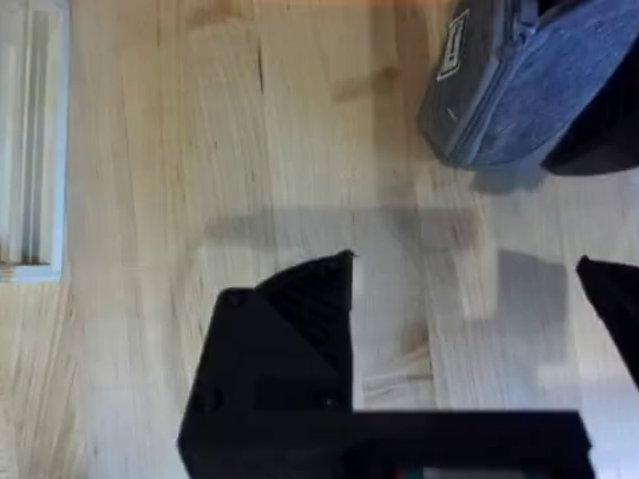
Of pixel (310, 382) and pixel (321, 32), nearest the camera position is pixel (310, 382).
The depth of pixel (499, 181) is 30.7 cm.
Seen from the camera, pixel (337, 97) lies at a depth of 32.1 cm.
By my estimate, pixel (113, 206) is 33.4 cm from the camera.
By my estimate, pixel (384, 357) is 30.9 cm from the camera.
